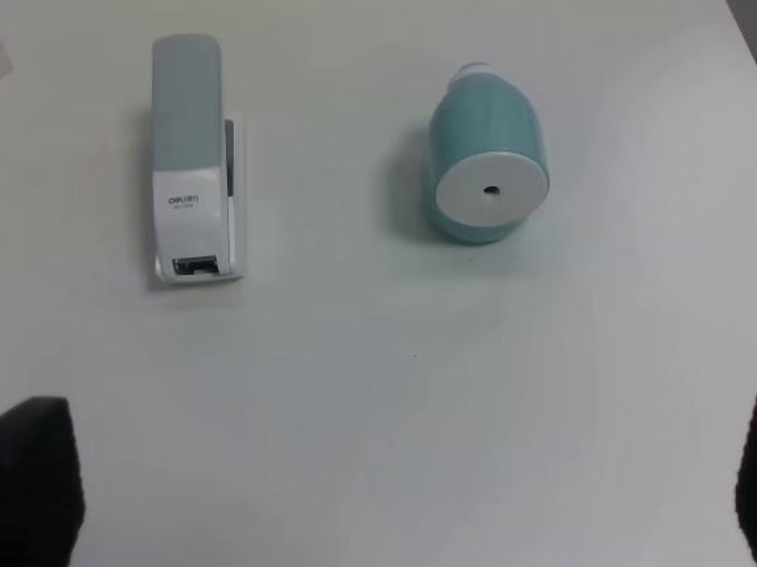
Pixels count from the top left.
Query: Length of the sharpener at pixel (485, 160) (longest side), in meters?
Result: 0.10 m
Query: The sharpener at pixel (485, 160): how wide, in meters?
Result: 0.06 m
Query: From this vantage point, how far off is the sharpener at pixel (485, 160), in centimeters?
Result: 40 cm
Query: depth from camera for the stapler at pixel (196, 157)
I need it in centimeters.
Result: 42 cm
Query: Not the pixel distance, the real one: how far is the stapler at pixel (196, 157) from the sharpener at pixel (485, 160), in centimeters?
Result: 15 cm
